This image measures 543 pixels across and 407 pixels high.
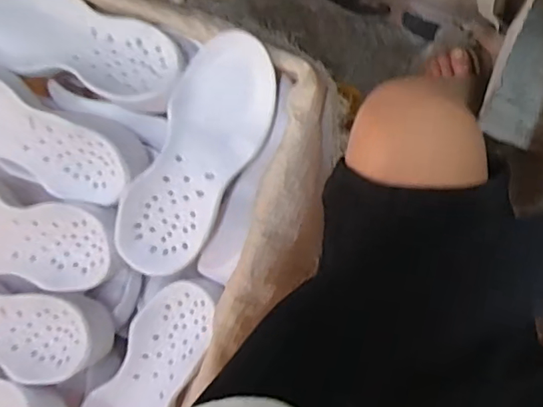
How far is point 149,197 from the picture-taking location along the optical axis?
710 millimetres

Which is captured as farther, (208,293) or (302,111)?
(208,293)

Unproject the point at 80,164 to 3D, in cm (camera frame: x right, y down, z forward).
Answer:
(-23.4, -5.9, 76.0)

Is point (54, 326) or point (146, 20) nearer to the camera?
point (146, 20)

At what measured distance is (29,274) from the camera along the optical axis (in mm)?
814

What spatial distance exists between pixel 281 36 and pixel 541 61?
1.301 feet

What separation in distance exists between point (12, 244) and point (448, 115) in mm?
649

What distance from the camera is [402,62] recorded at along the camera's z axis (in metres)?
1.02

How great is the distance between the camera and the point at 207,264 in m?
0.78

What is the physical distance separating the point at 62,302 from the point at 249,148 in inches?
13.02

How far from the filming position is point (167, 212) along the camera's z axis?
2.368 feet

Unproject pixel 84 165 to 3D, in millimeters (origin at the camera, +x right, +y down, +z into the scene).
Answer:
(-229, -58, 762)

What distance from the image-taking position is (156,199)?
2.340 ft

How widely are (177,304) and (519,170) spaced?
0.49 metres

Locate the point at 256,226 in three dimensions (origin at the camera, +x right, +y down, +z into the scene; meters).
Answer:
(-0.011, 0.024, 0.707)

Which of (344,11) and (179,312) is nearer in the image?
(179,312)

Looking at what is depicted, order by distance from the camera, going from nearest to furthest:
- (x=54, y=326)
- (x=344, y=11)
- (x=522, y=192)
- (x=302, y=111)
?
(x=522, y=192)
(x=302, y=111)
(x=54, y=326)
(x=344, y=11)

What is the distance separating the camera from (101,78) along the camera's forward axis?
73.8 centimetres

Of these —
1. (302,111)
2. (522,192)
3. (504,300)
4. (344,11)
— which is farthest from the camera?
(344,11)

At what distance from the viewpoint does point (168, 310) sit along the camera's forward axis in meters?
0.80

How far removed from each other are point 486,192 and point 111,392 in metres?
0.62

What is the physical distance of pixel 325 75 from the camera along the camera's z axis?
0.70 m

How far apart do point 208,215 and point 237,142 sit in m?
0.10
